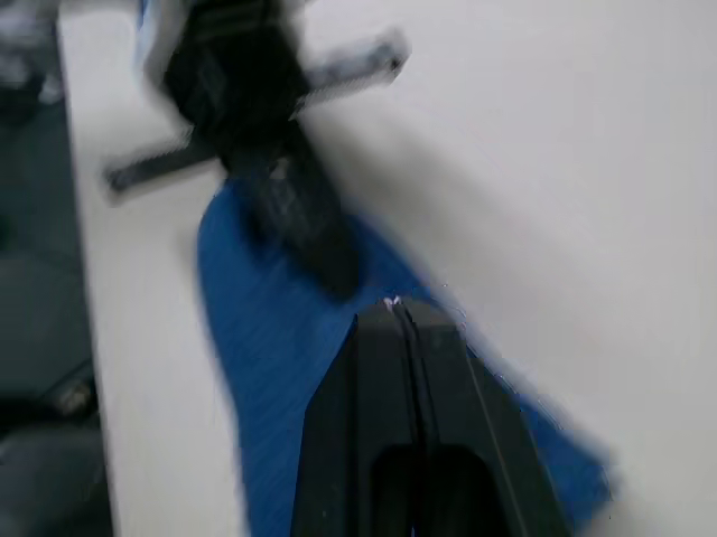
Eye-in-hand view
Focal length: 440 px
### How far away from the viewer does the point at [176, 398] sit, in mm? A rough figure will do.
150

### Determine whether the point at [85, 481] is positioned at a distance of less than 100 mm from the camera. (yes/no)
No.

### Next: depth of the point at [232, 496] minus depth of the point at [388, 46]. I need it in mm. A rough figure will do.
-45

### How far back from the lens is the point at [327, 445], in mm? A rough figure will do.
61

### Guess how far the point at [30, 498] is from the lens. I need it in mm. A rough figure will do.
246

